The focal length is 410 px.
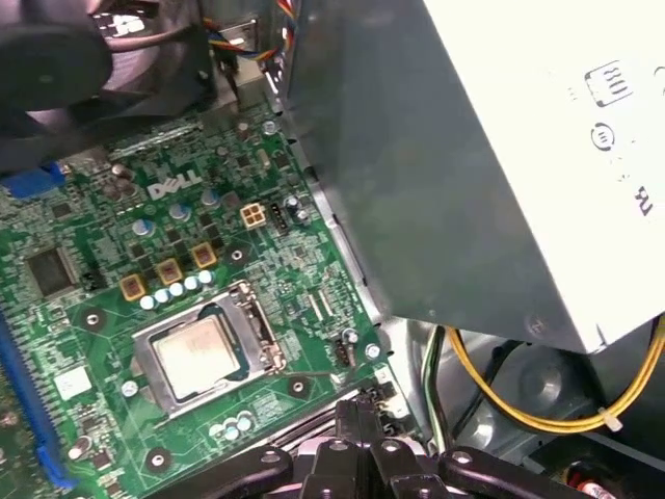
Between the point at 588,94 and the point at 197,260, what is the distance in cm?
17.2

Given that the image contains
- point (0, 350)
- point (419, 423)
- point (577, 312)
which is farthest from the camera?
point (419, 423)

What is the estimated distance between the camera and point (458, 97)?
0.294ft

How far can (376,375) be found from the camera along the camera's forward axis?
0.724ft

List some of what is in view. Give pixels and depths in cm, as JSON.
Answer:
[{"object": "motherboard", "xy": [105, 230], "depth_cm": 20.3}, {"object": "cpu", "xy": [198, 355], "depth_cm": 20.1}]

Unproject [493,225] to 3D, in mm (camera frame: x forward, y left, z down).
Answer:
(98, -38, -7)

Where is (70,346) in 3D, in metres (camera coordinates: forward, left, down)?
(0.195, 0.126, 0.044)

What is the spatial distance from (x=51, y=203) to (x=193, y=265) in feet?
0.246

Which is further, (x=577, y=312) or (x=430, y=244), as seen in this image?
(x=430, y=244)

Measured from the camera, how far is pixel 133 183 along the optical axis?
0.208m

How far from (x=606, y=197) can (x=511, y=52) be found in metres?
0.038

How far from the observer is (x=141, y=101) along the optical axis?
0.154m

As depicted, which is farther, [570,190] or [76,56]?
[76,56]

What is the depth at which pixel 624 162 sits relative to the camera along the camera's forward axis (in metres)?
0.092

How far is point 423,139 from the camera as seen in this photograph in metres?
0.111

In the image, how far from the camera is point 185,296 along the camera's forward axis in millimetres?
207

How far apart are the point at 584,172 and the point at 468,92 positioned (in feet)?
0.103

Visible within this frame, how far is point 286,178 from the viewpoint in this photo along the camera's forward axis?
22.2cm
